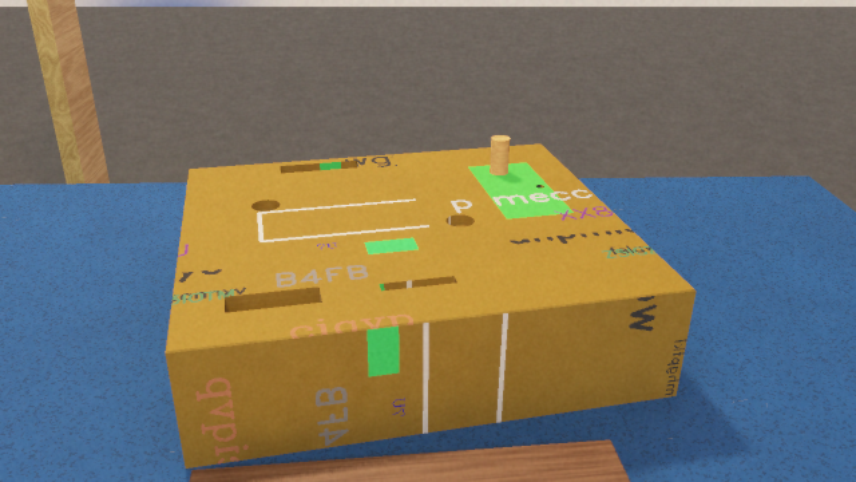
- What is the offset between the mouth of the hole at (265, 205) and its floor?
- 4 mm
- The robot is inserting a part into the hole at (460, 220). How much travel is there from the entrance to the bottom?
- 4 mm
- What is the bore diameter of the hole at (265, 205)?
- 12 mm
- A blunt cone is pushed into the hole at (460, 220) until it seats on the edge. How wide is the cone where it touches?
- 12 mm
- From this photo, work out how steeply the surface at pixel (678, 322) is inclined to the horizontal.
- 90°
